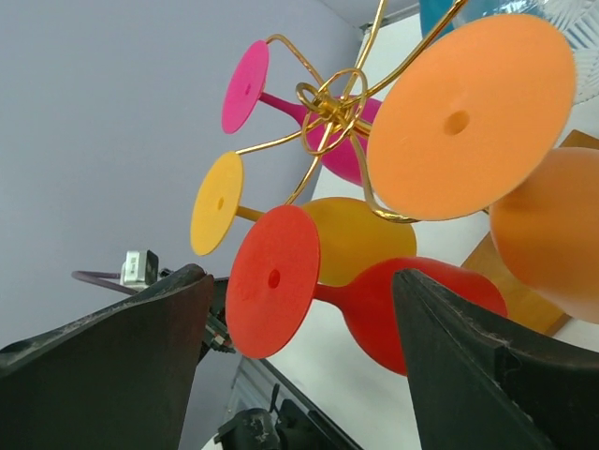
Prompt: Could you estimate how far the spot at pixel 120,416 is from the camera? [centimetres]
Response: about 7.9 cm

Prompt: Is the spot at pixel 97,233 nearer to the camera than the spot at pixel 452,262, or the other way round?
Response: the spot at pixel 452,262

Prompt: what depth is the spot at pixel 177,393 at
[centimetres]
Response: about 11.3 cm

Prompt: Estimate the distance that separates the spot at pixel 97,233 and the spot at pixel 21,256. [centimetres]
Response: about 11.1 cm

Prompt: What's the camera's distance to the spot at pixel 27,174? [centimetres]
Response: about 61.5 cm

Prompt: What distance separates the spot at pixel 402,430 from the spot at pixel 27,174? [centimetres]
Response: about 64.8 cm

